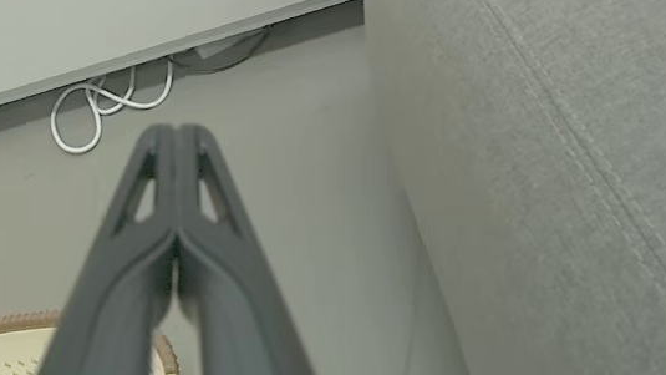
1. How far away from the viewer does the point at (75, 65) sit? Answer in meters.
That's 0.782 meters.
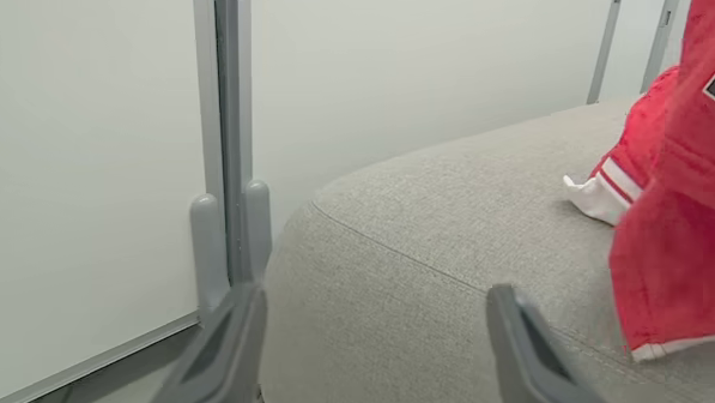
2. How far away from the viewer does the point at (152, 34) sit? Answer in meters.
That's 0.631 meters.
